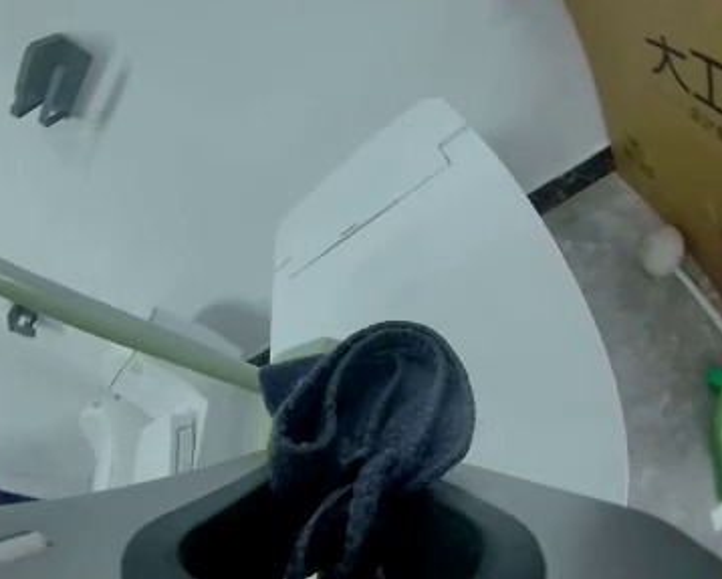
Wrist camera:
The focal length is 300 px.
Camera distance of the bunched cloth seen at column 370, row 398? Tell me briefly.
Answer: Roughly 87 mm.
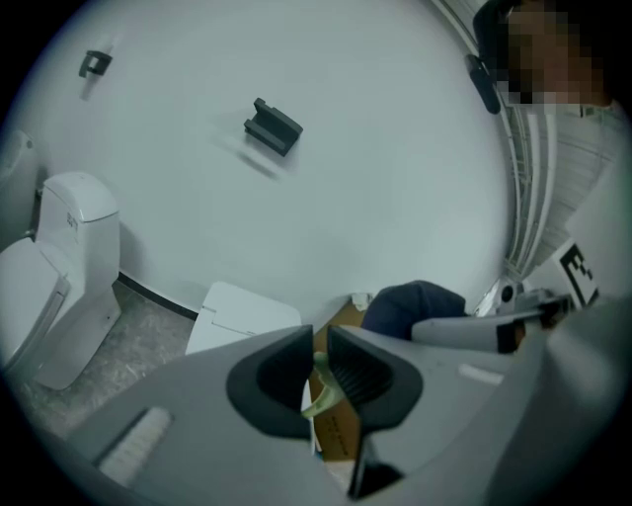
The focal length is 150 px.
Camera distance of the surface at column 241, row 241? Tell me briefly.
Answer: Roughly 581 mm.
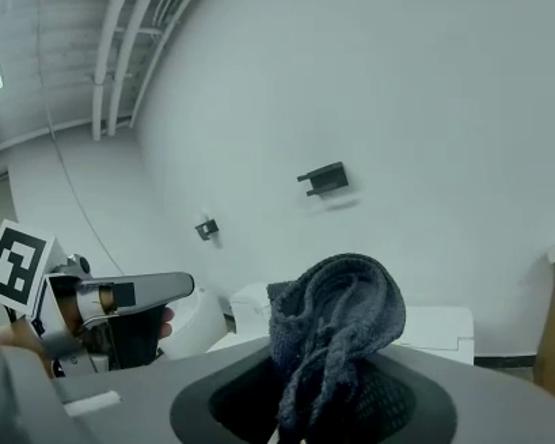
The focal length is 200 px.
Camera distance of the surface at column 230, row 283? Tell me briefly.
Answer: Roughly 1809 mm.
